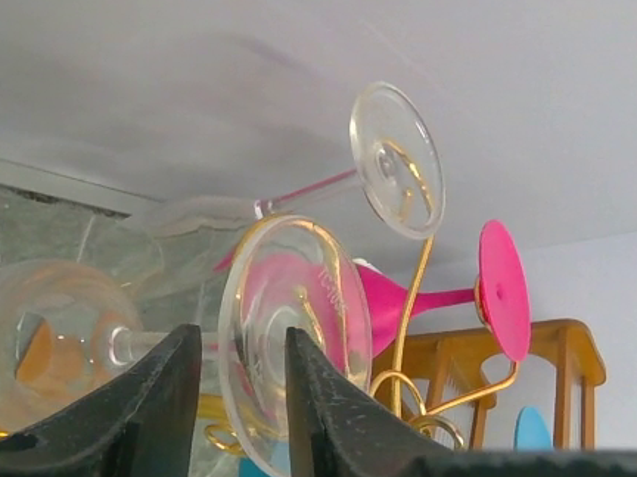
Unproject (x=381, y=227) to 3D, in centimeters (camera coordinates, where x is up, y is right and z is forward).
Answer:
(1.3, 7.8, 74.7)

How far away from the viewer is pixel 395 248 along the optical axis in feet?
2.732

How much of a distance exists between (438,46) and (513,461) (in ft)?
1.164

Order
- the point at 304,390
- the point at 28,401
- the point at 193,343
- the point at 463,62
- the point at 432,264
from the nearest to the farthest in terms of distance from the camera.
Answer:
the point at 304,390, the point at 193,343, the point at 28,401, the point at 463,62, the point at 432,264

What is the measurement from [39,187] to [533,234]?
587 mm

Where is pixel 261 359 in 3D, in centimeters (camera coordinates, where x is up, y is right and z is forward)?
(-3.0, -1.4, 14.1)

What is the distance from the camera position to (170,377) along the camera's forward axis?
103mm

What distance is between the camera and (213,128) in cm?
44.3

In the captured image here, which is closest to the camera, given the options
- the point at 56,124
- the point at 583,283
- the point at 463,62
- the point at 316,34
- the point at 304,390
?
the point at 304,390

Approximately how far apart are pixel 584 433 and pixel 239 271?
1.913ft

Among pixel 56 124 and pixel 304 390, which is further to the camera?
pixel 56 124

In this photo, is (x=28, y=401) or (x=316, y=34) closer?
(x=28, y=401)

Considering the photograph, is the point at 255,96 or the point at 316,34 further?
the point at 255,96

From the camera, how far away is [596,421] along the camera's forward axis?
0.726 metres

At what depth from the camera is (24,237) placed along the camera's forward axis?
445 millimetres

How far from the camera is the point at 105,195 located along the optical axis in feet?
1.741

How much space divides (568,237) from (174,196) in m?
0.504

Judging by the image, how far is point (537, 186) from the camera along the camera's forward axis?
0.604m

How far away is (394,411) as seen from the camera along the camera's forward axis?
0.237 meters

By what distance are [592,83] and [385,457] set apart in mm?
408

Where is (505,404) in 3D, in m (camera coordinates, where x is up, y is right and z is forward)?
(-0.223, 0.249, 0.785)

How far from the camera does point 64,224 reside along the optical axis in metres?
0.479

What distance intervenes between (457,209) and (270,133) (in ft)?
0.949
